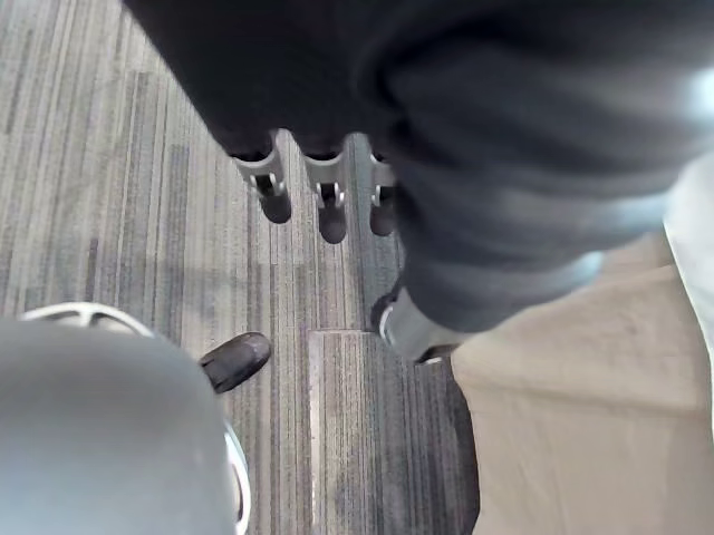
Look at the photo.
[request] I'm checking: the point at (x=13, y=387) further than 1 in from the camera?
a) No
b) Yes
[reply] b
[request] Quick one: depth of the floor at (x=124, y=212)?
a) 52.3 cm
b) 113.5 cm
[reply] a
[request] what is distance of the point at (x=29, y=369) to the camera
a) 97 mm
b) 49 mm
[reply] a
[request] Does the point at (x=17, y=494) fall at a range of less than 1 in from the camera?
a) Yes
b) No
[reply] b
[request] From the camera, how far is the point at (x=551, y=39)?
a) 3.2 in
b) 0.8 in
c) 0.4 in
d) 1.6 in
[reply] d
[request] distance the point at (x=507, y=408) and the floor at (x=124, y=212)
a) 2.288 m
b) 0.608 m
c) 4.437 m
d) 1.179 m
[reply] b
